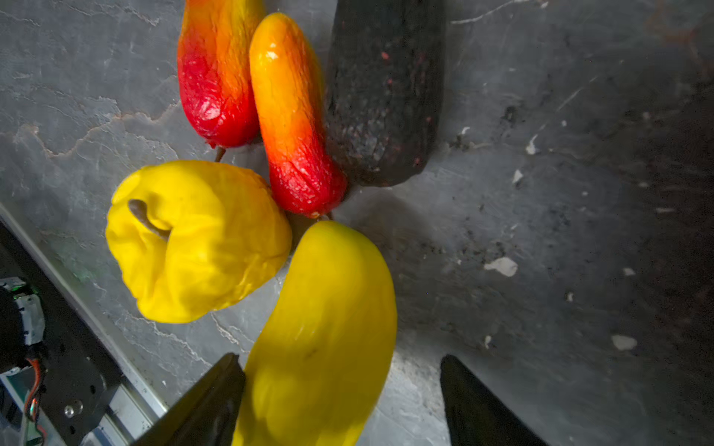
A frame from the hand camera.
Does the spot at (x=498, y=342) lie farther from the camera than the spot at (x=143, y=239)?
Yes.
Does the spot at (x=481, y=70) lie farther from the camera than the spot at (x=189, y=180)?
Yes.
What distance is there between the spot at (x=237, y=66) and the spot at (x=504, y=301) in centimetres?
16.1
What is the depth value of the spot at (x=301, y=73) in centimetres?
10.8
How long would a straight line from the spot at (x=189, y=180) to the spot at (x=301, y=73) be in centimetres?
6.2
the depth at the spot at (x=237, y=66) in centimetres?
11.9
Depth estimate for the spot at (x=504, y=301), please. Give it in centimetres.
11.4
